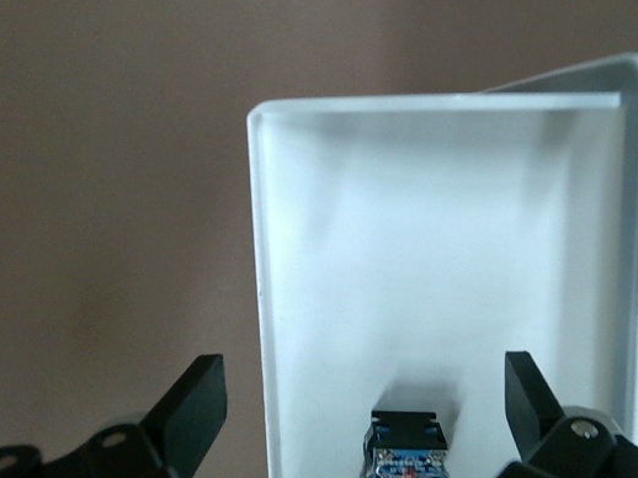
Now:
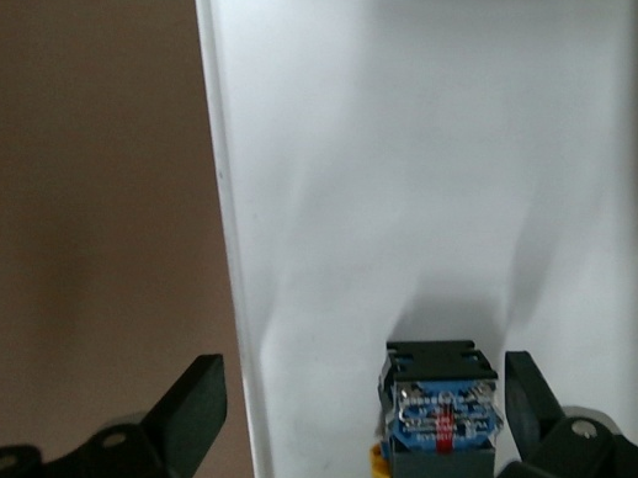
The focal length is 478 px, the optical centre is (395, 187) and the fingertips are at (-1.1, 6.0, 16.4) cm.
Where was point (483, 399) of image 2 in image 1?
[436, 463]
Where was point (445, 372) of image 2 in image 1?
[410, 443]
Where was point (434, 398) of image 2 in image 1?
[401, 461]
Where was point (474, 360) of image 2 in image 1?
[434, 431]
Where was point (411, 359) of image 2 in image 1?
[388, 427]
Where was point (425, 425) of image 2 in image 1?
out of view
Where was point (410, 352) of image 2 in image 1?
[388, 422]
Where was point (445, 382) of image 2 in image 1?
[410, 450]
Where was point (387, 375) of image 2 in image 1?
[369, 439]
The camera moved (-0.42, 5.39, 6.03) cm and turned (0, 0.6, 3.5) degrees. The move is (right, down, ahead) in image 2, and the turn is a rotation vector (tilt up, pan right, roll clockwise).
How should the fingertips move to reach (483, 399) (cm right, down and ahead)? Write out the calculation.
Match in image 1: (436, 463)
Lens distortion: small
With the camera's turn undone = (436, 463) rotated by (0, -0.6, -3.5) degrees = (448, 460)
Shift in y = 460 - 399 = 61 px
Pixels from centre = 460 - 187 = 273 px
Depth = (focal length * move down - pixels from centre * move ahead) / shift = (478 * 5.39 - 273 * 6.03) / 61 = (2576.42 - 1646.19) / 61 = 930.23 / 61 = 15.2 cm
Right of the camera = (x - centre x) * depth / focal length = (483 - 395) * 15.2 / 478 = 2.8 cm
Down from the camera = (y - centre y) * depth / focal length = (399 - 187) * 15.2 / 478 = 6.7 cm
Offset = (right, down, depth) - fingertips = (2.8, 6.7, 15.2) - (-1.1, 6.0, 16.4) = (3.9, 0.7, -1.2) cm
Between the fingers? maybe
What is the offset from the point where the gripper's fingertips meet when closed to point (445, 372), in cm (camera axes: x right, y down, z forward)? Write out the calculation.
Match in image 1: (410, 443)
Lens distortion: small
With the camera's turn undone = (410, 443) rotated by (0, -0.6, -3.5) degrees = (421, 442)
Shift in y = 442 - 372 = 70 px
Pixels from centre = 442 - 187 = 255 px
Depth = (focal length * move down - pixels from centre * move ahead) / shift = (478 * 5.39 - 255 * 6.03) / 70 = (2576.42 - 1537.65) / 70 = 1038.77 / 70 = 14.8 cm
Right of the camera = (x - centre x) * depth / focal length = (445 - 395) * 14.8 / 478 = 1.5 cm
Down from the camera = (y - centre y) * depth / focal length = (372 - 187) * 14.8 / 478 = 5.7 cm
Offset = (right, down, depth) - fingertips = (1.5, 5.7, 14.8) - (-1.1, 6.0, 16.4) = (2.6, -0.3, -1.6) cm
Between the fingers? maybe
